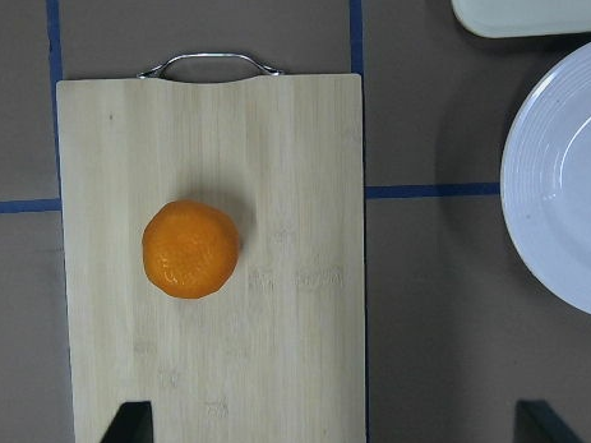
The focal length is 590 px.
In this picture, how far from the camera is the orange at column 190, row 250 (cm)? 40.9 cm
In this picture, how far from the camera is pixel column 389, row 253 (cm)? 48.9 cm
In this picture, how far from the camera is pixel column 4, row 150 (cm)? 48.2 cm
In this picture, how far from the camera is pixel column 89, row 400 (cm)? 48.9 cm
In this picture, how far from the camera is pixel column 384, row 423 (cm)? 50.3 cm
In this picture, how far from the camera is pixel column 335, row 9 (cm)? 47.0 cm
